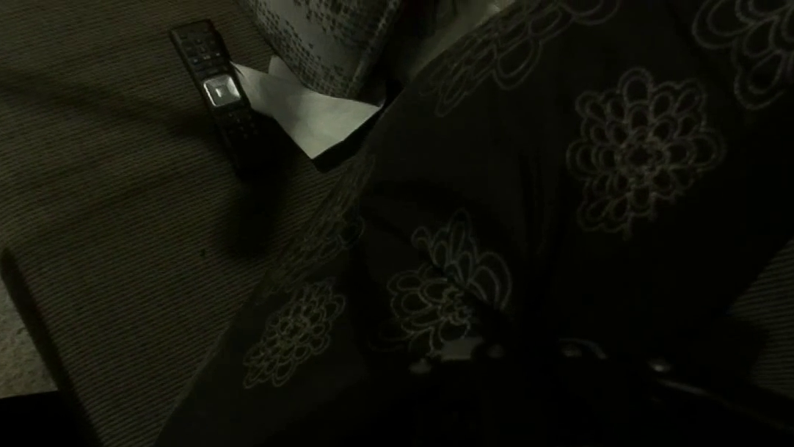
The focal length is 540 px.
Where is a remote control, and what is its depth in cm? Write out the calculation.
Pixel: (195, 37)
Endpoints: (206, 105), (241, 88)
Size in the image = √((241 − 206)² + (105 − 88)²) = 39 px
Actual size ≈ 4.4 cm
Depth = focal length × actual size ÷ size in the image = 540 × 4.4 ÷ 39 = 60.9 cm
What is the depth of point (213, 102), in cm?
62.3
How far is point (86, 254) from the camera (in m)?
0.574
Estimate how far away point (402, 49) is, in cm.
61.6
